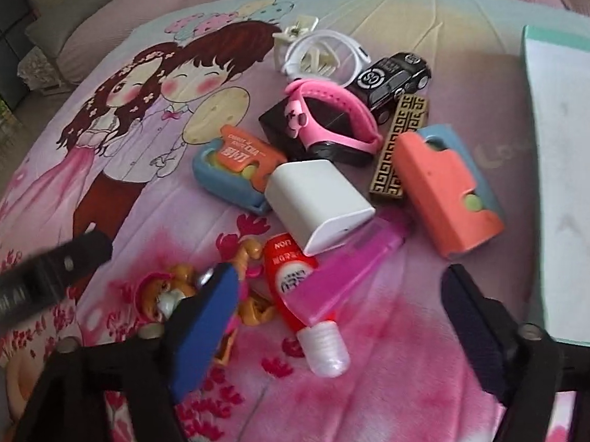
Calling sorted(objects, key=lambda o: o.y) on pixel coordinates with y pointing down, which is first, the pink bottle at [347, 271] or the gold-patterned bar at [388, 166]?
The gold-patterned bar.
In a top-to-bottom list of what's in the photo, would the white charger block at [318, 204] be placed ahead of the red tube at [287, 271]?
Yes.
Turn the image a quarter turn anticlockwise: which of the red tube at [287, 271] or the gold-patterned bar at [388, 166] is then nearer the left-hand edge?
The gold-patterned bar.
If someone pokes the left side of the black toy car at [394, 78] from the camera's perspective, does it slide closer or farther with respect to the blue-and-orange toy at [238, 167]?
Farther.
A robot reported the pink bottle at [347, 271] as the less distant object compared with the black toy car at [394, 78]. Was that report accurate?
Yes.
